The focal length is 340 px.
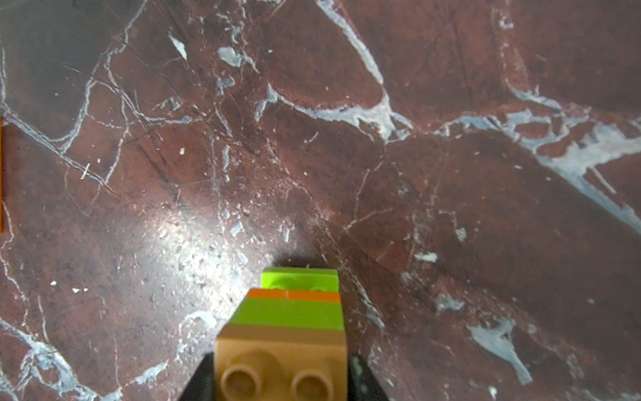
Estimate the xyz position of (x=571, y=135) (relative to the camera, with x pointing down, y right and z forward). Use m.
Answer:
(-0.022, 0.089, 0.132)

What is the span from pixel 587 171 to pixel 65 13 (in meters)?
0.25

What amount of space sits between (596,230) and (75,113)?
236 mm

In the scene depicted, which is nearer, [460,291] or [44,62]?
[460,291]

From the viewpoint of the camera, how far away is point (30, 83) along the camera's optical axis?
0.17 m

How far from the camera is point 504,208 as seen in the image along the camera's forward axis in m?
0.14

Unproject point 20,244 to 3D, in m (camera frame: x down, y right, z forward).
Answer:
(0.023, -0.170, 0.174)

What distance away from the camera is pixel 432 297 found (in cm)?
14.3

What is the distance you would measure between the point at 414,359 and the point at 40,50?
23.6cm

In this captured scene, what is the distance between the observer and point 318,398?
0.08 m

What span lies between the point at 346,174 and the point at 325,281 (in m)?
0.04

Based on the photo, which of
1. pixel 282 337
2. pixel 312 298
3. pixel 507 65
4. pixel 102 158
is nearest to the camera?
pixel 282 337

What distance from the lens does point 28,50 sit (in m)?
0.17

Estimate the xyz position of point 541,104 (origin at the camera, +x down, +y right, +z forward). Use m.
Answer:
(-0.034, 0.080, 0.133)

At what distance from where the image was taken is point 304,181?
0.15 m

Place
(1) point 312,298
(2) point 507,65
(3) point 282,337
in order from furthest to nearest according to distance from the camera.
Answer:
(2) point 507,65, (1) point 312,298, (3) point 282,337

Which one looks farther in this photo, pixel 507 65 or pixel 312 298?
pixel 507 65

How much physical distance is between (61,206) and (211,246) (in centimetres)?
9.1

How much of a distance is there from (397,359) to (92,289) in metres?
0.15

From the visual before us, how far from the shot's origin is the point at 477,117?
0.14 metres

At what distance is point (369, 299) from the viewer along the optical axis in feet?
0.48

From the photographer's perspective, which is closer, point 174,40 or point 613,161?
point 613,161

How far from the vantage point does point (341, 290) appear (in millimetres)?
148
